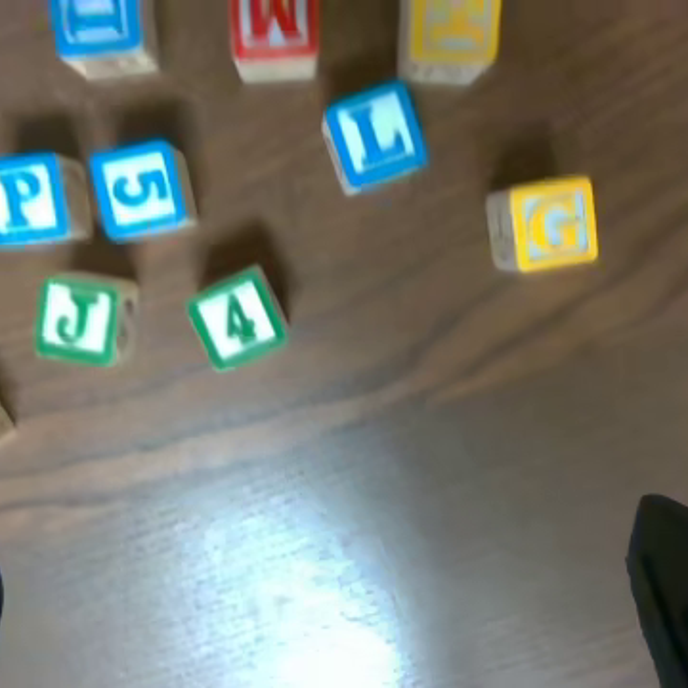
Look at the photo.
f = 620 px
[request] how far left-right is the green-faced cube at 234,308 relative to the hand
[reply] Left by 2.3 centimeters.
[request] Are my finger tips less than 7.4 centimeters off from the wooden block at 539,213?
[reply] No.
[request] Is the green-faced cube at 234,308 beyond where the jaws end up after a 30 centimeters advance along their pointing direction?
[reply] No.
